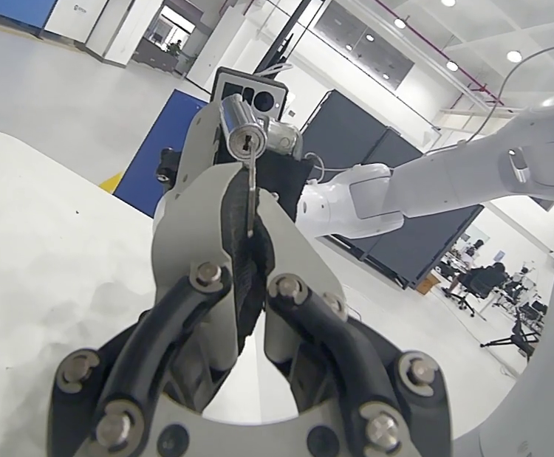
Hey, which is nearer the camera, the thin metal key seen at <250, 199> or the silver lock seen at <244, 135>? the thin metal key
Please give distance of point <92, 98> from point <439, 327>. 4.65m
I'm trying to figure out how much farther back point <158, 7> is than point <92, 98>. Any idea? 1.72m
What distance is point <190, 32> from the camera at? 6.81m
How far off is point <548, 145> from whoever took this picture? 0.43m
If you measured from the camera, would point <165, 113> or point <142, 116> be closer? point <165, 113>
